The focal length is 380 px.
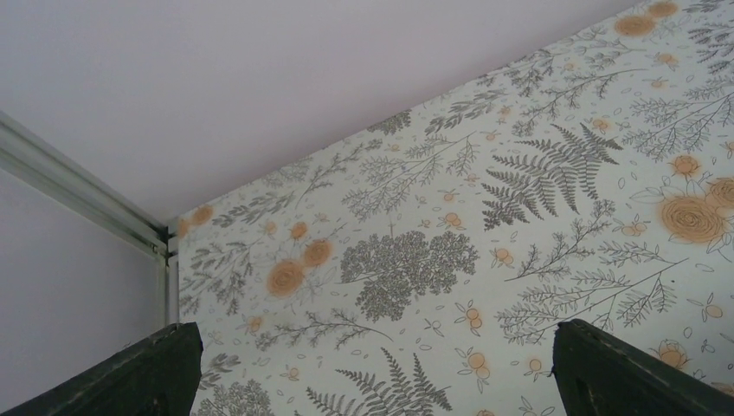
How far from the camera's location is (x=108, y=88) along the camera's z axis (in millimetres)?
351

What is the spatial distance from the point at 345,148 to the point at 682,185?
1.099 ft

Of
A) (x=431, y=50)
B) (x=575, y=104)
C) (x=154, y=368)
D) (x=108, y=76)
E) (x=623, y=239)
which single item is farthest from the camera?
(x=431, y=50)

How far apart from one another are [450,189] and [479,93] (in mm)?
142

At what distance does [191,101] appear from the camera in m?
0.39

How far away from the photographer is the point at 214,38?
347 mm

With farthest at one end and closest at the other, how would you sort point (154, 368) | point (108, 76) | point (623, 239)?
point (108, 76)
point (623, 239)
point (154, 368)

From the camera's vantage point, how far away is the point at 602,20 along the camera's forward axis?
466mm

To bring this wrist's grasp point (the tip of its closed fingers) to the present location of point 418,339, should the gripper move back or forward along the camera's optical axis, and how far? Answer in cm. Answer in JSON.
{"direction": "forward", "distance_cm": 21.9}

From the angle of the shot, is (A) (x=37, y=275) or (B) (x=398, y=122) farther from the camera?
(B) (x=398, y=122)

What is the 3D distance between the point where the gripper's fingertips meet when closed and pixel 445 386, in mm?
227

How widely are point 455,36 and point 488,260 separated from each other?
26.0 cm

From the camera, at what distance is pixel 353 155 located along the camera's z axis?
450 millimetres

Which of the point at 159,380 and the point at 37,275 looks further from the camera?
the point at 37,275

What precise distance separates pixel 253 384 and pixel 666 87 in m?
0.50

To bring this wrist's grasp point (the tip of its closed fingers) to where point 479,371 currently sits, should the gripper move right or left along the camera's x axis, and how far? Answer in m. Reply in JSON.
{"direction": "right", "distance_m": 0.084}

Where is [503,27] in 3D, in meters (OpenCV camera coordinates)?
(0.158, -0.210, 0.436)

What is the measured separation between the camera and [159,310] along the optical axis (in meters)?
0.45

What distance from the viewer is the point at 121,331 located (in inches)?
15.21

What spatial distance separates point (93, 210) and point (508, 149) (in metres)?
0.46

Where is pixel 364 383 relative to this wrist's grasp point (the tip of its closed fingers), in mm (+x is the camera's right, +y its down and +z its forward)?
(-5, 110, 211)

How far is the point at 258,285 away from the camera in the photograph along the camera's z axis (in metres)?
0.39

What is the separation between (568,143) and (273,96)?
31.5 cm

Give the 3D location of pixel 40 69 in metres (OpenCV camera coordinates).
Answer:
(-0.285, -0.119, 0.322)

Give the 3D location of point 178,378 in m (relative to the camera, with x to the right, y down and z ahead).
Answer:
(-0.043, 0.039, 0.085)

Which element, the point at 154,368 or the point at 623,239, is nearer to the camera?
the point at 154,368

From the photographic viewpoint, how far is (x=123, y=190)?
1.451 ft
